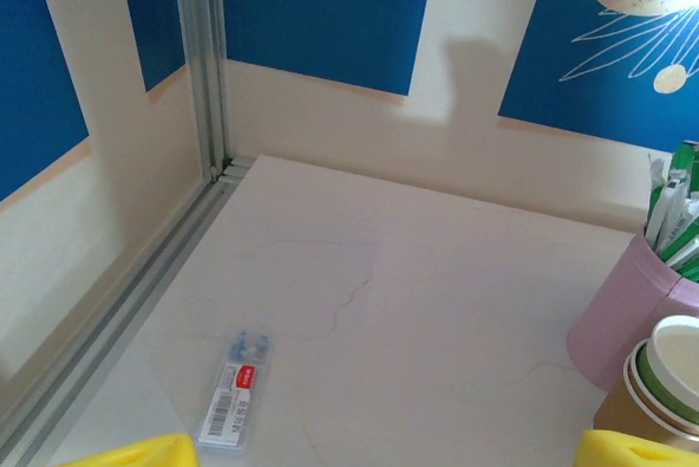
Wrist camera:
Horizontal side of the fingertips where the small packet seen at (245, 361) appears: left
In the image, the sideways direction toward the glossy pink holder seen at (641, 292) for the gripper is right.
